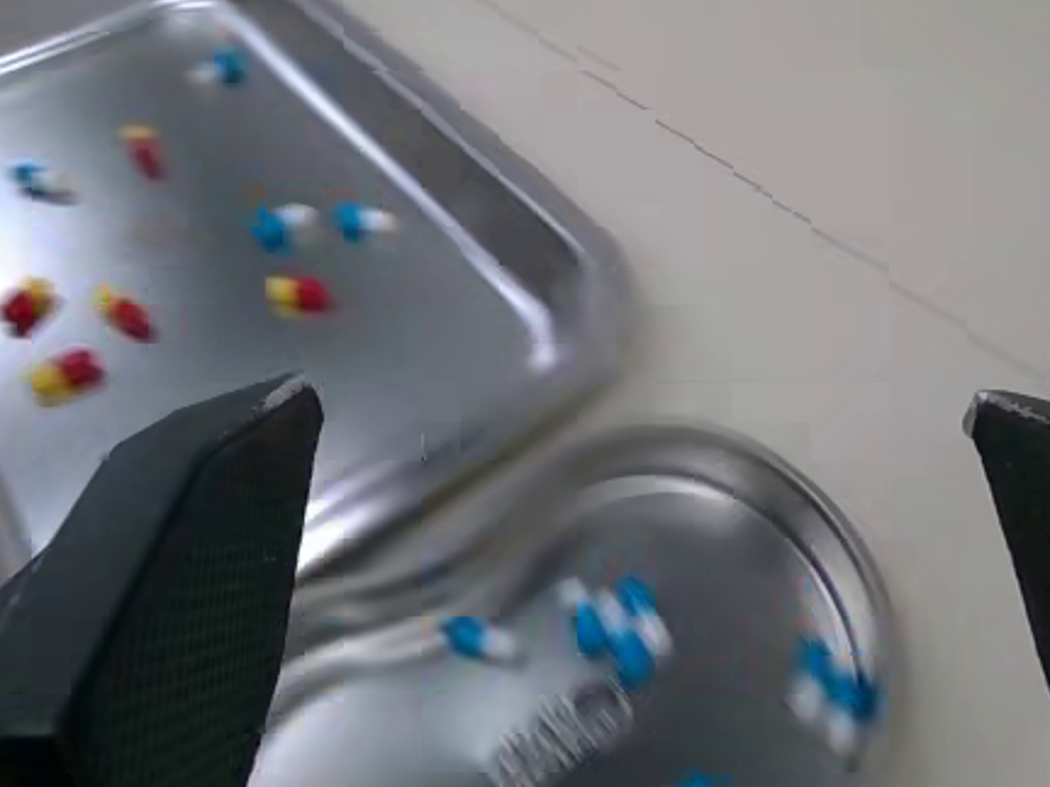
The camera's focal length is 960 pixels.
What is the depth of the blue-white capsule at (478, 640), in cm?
24.3
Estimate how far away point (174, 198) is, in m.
0.337
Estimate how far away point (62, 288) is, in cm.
31.0
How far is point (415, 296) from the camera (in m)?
0.309
